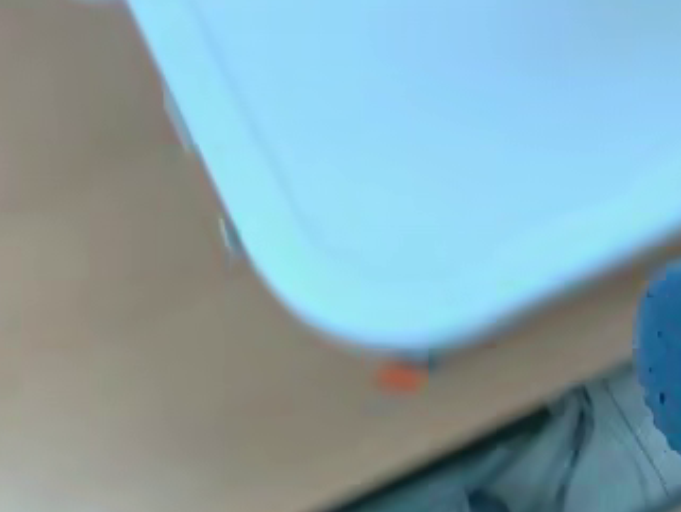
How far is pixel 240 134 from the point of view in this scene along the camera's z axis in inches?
11.59

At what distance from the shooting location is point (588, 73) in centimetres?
28.4

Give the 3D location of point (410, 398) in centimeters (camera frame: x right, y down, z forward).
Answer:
(4.1, 8.5, 50.7)

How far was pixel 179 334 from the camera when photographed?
0.537 metres

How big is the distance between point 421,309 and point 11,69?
1.463ft

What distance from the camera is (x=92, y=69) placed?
58.6 centimetres

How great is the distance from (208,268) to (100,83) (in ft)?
0.531

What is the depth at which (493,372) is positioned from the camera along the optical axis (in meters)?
0.501

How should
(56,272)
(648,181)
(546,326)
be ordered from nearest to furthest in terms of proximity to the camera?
(648,181), (546,326), (56,272)

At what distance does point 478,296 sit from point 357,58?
0.094 metres

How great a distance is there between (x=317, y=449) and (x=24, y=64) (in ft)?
1.148

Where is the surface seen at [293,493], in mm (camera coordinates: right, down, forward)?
(-29, 144, 505)

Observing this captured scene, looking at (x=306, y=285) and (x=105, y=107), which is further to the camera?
(x=105, y=107)

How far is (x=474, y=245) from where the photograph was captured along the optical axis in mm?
276

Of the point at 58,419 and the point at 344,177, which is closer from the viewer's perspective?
the point at 344,177

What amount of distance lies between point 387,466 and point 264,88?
0.278m

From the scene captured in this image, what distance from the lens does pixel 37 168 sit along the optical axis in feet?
1.884

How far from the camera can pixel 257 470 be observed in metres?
0.511

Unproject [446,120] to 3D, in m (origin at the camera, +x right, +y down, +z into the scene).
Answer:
(0.035, -0.046, 0.287)

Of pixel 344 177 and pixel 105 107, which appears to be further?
pixel 105 107

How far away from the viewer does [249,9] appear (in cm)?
30.8

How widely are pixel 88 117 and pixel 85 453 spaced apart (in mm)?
234

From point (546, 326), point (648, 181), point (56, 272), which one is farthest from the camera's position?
point (56, 272)
